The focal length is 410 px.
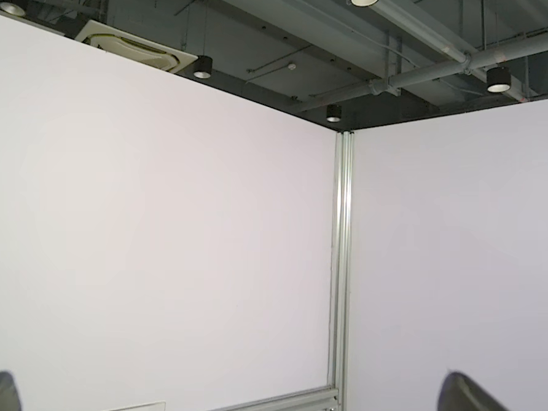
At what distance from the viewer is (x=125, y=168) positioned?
2.107 ft

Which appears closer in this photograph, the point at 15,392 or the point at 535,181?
the point at 15,392

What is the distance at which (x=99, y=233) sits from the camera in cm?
61.5

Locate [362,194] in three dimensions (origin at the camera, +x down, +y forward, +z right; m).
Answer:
(-0.028, 0.990, 0.198)

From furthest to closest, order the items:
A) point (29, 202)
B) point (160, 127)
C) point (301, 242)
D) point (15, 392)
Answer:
point (301, 242), point (160, 127), point (29, 202), point (15, 392)

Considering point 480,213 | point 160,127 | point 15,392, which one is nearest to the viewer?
point 15,392

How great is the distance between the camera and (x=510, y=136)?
2.546 feet

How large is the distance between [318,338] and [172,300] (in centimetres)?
38.6

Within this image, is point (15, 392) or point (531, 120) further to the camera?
point (531, 120)

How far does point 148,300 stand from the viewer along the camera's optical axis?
0.674 metres

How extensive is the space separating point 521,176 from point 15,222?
81.1cm

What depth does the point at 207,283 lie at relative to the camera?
75.4 cm

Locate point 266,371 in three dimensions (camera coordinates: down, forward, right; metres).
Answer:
(0.300, 0.853, -0.021)

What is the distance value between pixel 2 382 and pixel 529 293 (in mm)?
818

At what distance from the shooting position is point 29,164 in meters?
0.546

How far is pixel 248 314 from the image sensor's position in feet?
2.692

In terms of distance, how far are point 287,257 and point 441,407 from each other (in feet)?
2.592

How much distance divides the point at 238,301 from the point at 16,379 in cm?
37.9

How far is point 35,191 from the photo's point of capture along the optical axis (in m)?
0.553

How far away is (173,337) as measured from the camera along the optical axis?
706mm

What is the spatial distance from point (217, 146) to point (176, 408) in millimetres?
425

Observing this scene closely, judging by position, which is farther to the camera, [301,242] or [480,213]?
[301,242]

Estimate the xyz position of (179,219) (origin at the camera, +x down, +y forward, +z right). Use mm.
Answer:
(21, 713, -168)
